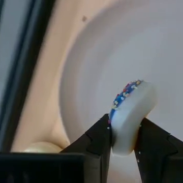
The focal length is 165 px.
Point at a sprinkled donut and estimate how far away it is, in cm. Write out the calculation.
Pixel: (130, 114)
Endpoints: (111, 148), (145, 81)
Size in pixels = √((145 − 111)² + (148 − 81)²) = 75 px
Physical size ≈ 4.2 cm
Distance from the camera = focal length × physical size / size in pixels = 165 × 4.2 / 75 = 9.2 cm
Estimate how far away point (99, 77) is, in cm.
16.2
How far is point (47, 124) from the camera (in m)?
0.196
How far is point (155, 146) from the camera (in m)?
0.064
